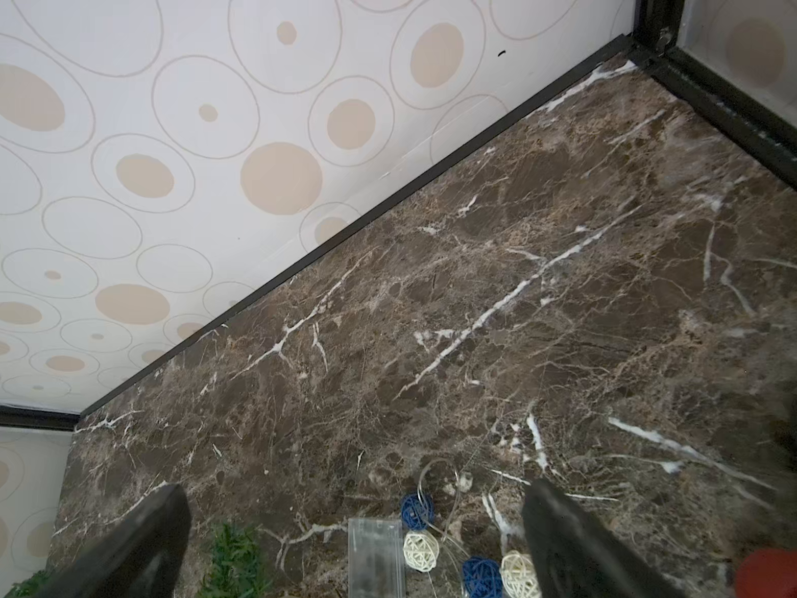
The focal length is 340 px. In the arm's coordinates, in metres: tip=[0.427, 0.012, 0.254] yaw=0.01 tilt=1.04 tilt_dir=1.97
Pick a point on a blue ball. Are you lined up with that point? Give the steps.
Blue ball: at (482, 573)
Where the gripper would land, going straight down: (520, 493)
Gap right in the image ≈ -0.035 m
Gap up in the image ≈ -0.052 m
Image right, in the arm's axes = (cos(yaw), sin(yaw)) = (cos(0.01), sin(0.01)) = (1.000, 0.010)
Image up, in the arm's axes = (-sin(yaw), cos(yaw)) = (-0.010, 1.000)
Move = gap right * image right + gap up * image up = -0.035 * (1.000, 0.010) + (-0.052) * (-0.010, 1.000) = (-0.034, -0.052) m
Goal = tip + move = (0.427, 0.012) + (-0.034, -0.052) = (0.393, -0.040) m
Length of the move = sqrt((-0.034)^2 + (-0.052)^2) = 0.062 m
Lined up (within 0.02 m)? 0.062 >= 0.02, so no
